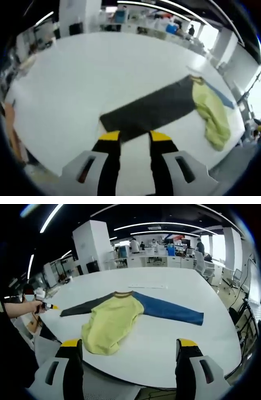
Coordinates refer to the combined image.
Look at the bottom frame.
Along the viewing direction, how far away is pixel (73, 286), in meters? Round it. 1.03 meters
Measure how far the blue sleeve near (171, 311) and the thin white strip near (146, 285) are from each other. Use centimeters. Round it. 31 centimeters
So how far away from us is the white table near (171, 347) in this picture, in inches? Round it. 10 inches
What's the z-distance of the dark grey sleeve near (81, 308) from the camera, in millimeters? 537 millimeters
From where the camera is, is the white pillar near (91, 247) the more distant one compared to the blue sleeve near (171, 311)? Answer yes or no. Yes
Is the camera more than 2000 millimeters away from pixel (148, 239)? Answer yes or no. Yes
